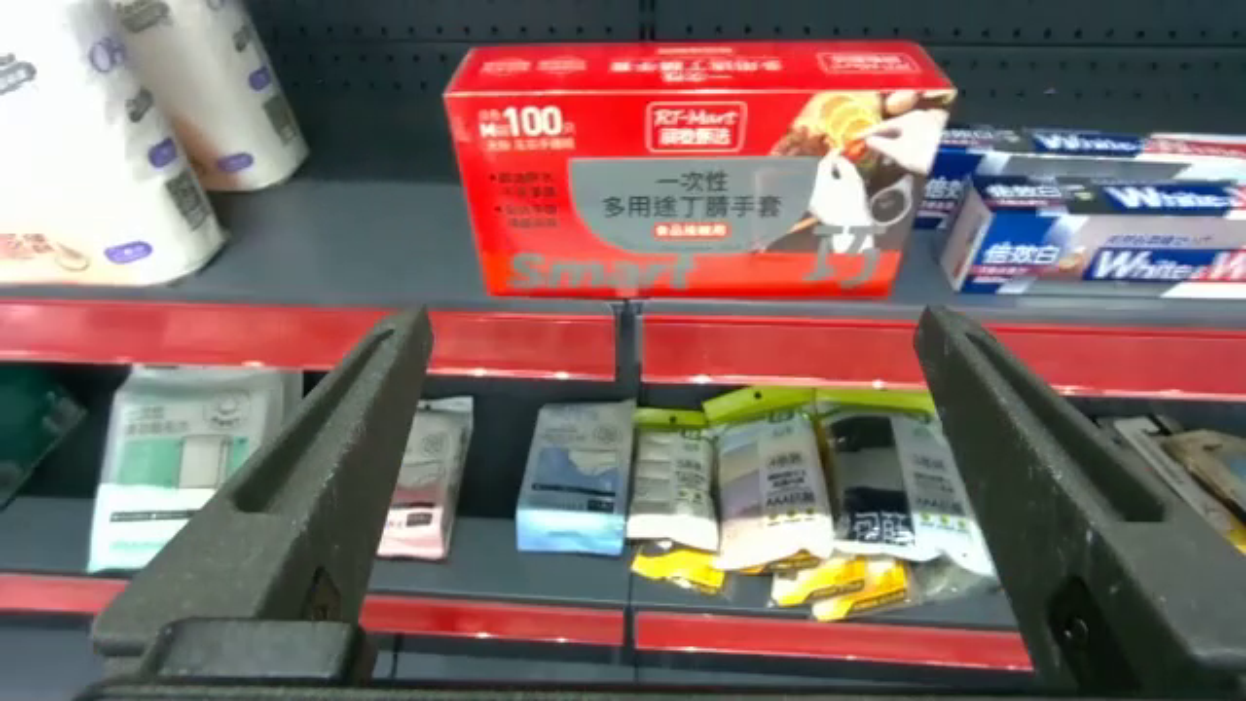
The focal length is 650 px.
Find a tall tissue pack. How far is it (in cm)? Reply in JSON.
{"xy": [191, 39], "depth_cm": 41.3}
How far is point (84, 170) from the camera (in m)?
0.37
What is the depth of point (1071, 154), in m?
0.39
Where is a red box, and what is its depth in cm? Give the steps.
Position in the image: (686, 168)
Opposite edges: (460, 168), (927, 168)
Size in the image = 927 − 460 = 467 px
Actual size ≈ 23.4 cm
Depth = focal length × actual size ÷ size in the image = 650 × 23.4 ÷ 467 = 32.6 cm
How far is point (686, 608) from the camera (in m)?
0.67
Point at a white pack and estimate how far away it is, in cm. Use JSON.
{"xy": [435, 456], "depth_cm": 76.7}
